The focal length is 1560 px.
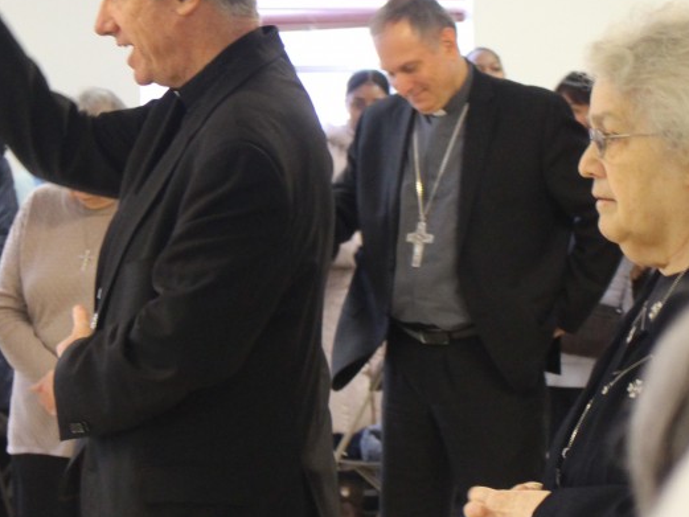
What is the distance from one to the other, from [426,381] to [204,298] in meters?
1.75

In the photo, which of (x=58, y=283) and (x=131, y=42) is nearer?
(x=131, y=42)

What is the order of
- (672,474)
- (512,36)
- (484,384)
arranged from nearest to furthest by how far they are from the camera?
(672,474), (484,384), (512,36)

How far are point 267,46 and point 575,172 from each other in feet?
5.30

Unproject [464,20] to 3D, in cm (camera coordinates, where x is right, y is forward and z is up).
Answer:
(61, 798, 121)

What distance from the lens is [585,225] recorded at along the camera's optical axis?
4.04 meters

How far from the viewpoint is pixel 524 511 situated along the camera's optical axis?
1.97m

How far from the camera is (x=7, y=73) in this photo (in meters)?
2.55

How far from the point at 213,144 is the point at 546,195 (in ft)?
5.98

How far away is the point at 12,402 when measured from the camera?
13.8ft

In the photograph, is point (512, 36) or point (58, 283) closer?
point (58, 283)

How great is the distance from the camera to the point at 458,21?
7.97m

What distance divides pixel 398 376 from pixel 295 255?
170 cm

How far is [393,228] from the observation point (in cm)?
408

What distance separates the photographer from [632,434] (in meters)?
1.03

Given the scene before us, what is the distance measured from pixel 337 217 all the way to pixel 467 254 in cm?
51

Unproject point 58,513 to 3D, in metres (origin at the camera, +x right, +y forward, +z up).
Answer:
(-0.72, 3.91, -0.65)

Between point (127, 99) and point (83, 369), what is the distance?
4931 millimetres

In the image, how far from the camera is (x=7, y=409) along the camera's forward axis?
5573 millimetres

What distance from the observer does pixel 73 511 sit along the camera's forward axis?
3.58 metres

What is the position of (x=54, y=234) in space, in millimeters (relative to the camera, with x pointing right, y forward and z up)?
(-774, 4142, 64)

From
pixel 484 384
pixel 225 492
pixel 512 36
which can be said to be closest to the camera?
pixel 225 492

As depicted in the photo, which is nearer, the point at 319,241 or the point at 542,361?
the point at 319,241
